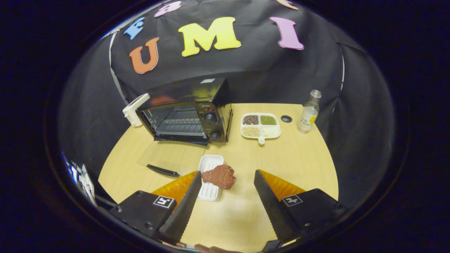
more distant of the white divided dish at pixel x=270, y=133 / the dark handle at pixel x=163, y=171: white divided dish
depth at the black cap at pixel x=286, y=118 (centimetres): 44
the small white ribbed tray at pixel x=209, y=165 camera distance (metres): 0.31
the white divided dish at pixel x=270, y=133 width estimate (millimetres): 152
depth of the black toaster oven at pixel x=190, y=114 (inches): 19
